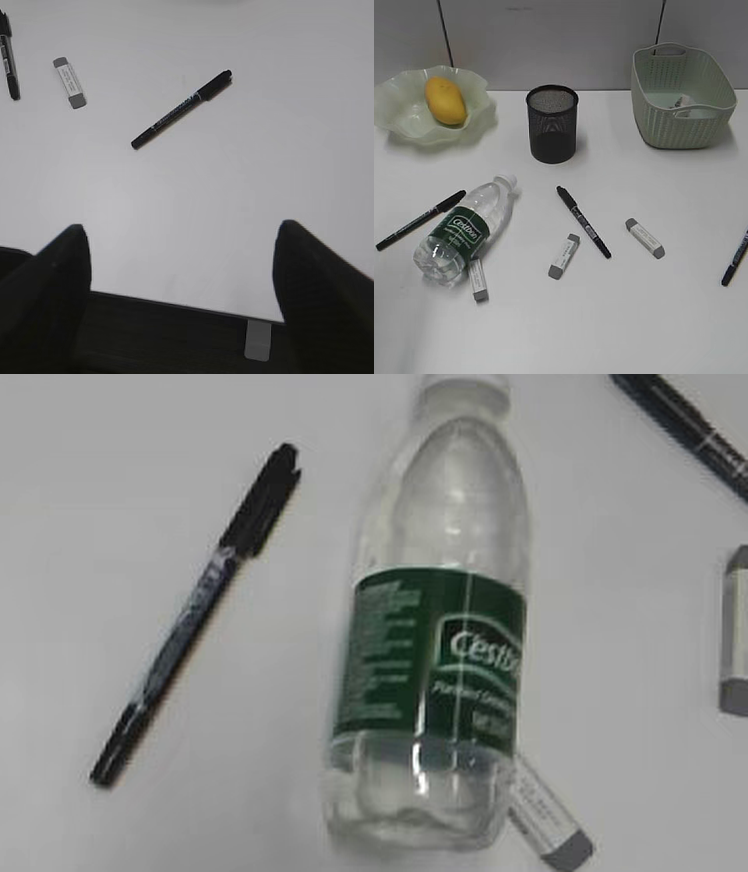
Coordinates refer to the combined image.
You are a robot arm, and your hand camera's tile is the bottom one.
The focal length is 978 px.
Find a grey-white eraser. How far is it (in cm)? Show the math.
Location: (551, 821)
Opposite edges: (521, 832), (559, 803)
Size in pixels = sqrt((559 - 521)**2 + (832 - 803)**2) = 48 px
Real size ~ 1.7 cm
Depth = focal length * real size / size in pixels = 978 * 1.7 / 48 = 34.6 cm
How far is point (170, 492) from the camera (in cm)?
35.9
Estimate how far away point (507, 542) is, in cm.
31.8
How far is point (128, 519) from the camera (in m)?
0.354
